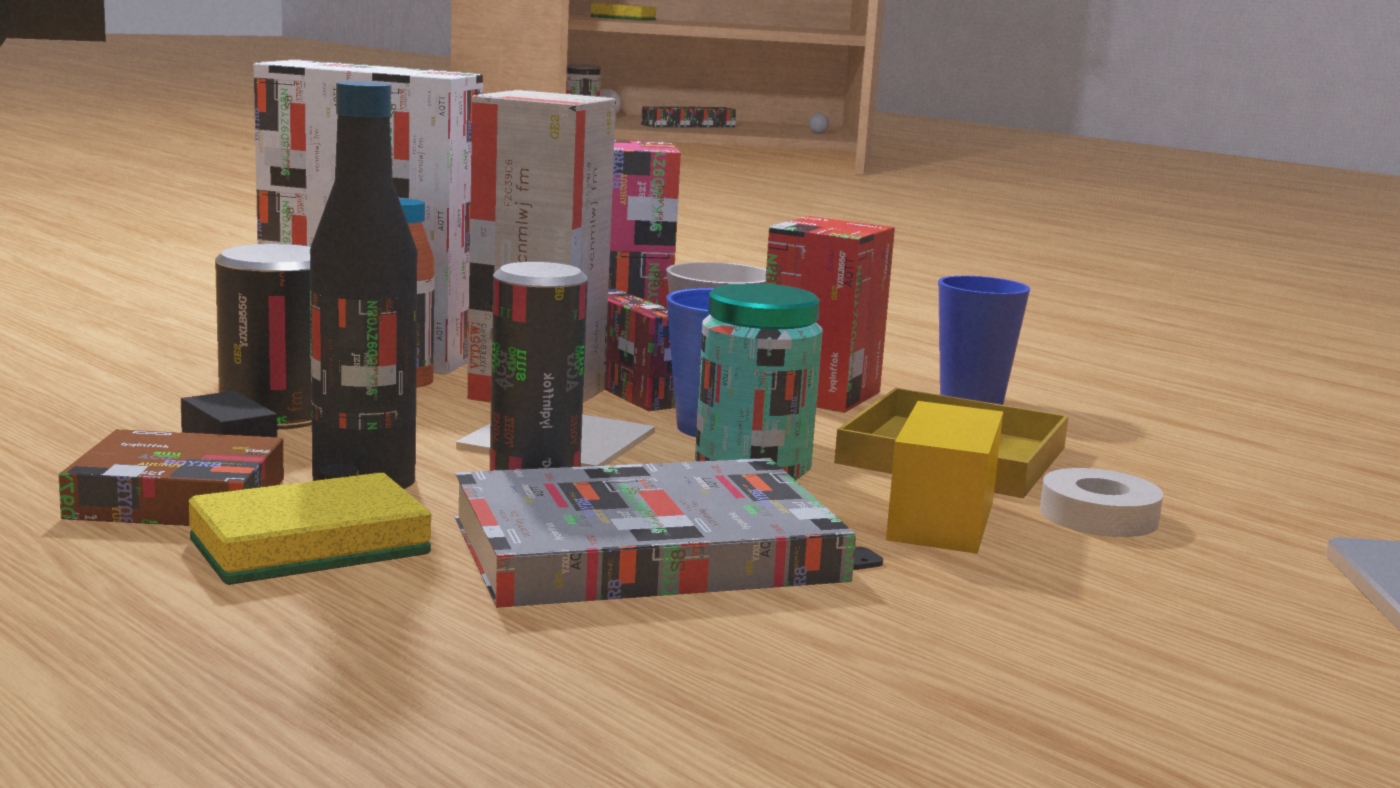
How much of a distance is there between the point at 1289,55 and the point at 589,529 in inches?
108.92

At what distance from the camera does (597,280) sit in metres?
1.085

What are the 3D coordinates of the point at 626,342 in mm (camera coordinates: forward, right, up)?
(1096, -53, 37)

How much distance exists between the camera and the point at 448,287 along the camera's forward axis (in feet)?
3.707

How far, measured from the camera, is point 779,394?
3.006ft

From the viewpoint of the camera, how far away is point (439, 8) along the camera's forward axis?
16.485ft

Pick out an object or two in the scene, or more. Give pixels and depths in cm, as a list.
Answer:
- sponge (307, 527): 75.9 cm
- cup (979, 335): 111.2 cm

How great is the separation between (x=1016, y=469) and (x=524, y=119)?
0.396 metres

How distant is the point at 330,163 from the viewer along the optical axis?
112.9cm

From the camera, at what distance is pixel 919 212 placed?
6.981 ft

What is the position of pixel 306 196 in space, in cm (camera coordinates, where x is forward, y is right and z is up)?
(114.0, -29.4, 14.7)

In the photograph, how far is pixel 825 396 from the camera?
3.642ft

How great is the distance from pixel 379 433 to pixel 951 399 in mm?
414

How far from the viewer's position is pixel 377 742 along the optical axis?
603 mm

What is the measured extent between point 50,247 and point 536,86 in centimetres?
115.6

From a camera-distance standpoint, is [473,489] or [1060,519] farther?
[1060,519]

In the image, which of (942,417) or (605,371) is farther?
(605,371)

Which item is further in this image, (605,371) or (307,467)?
(605,371)
